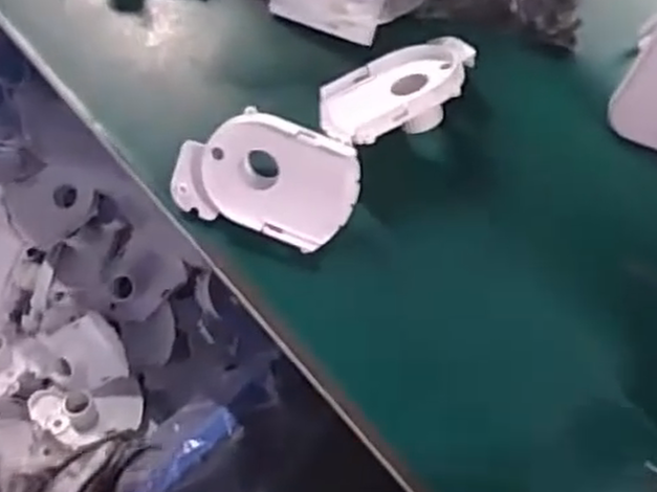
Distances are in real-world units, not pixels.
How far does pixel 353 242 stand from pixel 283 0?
16.6cm

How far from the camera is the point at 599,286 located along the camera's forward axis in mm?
461

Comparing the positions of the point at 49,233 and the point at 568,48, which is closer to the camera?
the point at 568,48

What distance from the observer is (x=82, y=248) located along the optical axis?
0.764 meters

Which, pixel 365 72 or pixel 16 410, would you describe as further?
pixel 16 410

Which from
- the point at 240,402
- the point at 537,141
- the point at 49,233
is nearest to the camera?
the point at 537,141

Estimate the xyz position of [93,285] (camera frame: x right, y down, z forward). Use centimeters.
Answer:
(-23.5, 3.9, 78.3)

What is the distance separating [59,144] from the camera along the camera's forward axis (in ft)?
2.361

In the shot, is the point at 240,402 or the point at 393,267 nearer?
the point at 393,267

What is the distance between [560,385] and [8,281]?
0.556 metres

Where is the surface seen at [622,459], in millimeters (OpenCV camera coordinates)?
(164, 118, 428)

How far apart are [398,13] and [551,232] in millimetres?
163

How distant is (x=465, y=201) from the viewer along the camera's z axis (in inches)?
18.79

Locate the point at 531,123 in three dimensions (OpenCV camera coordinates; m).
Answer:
(0.126, -0.076, 0.478)

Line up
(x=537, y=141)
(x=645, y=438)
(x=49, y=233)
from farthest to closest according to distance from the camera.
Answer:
(x=49, y=233) → (x=537, y=141) → (x=645, y=438)

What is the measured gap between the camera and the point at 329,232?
45.7 centimetres

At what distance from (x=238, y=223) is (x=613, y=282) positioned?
225 millimetres

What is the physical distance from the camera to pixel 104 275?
2.457ft

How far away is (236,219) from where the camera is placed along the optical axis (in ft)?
1.503

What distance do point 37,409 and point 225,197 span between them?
430 millimetres

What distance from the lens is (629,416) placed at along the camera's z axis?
1.426 feet

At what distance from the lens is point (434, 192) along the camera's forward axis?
0.477 m

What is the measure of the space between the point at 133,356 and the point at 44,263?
12.6cm
